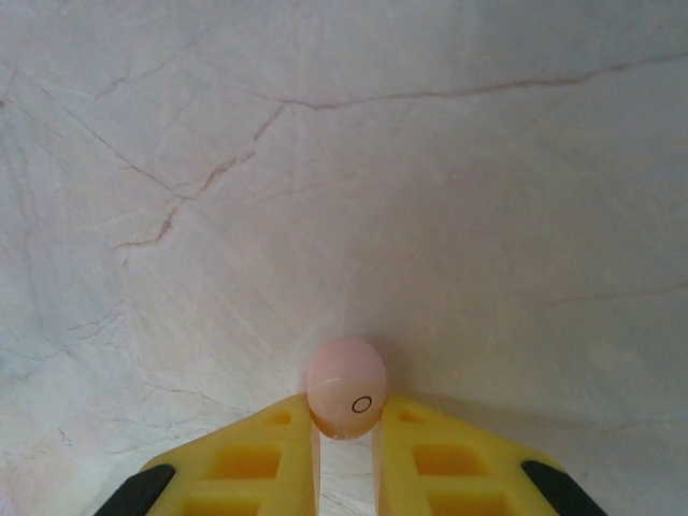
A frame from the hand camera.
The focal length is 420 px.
The actual distance between the tiny rounded pink earbud at pixel (346, 385) and the spot at pixel (323, 83) is close to 0.053 metres.
Depth comparison of the tiny rounded pink earbud at pixel (346, 385) and the spot at pixel (59, 452): the farther is the spot at pixel (59, 452).
Comparing the spot at pixel (116, 340) with the spot at pixel (323, 83), the nearer to the camera is the spot at pixel (323, 83).
The distance from the camera to the spot at pixel (212, 39) is 0.074 metres.
